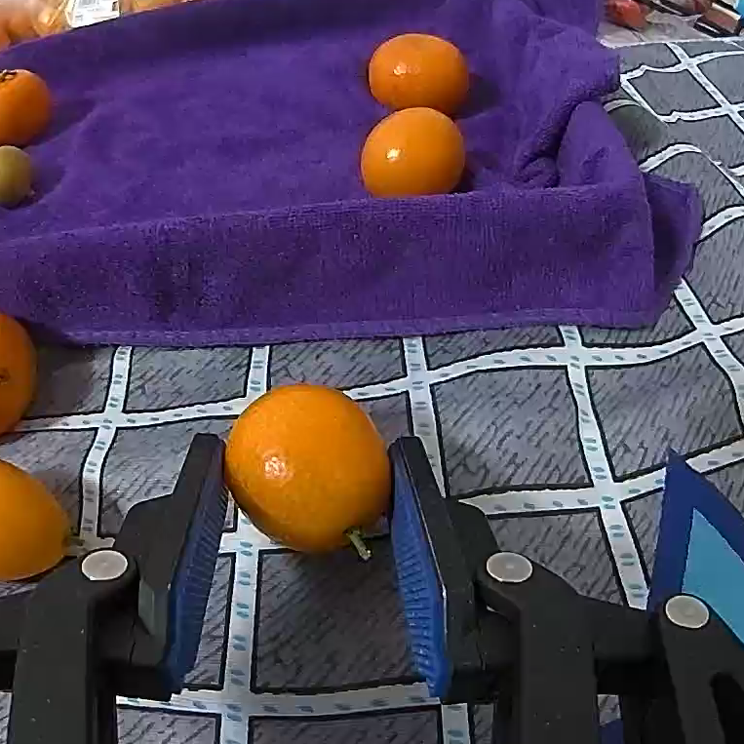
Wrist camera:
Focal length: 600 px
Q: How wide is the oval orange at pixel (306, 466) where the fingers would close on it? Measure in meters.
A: ~0.031 m
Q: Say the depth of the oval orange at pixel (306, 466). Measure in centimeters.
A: ~10.1 cm
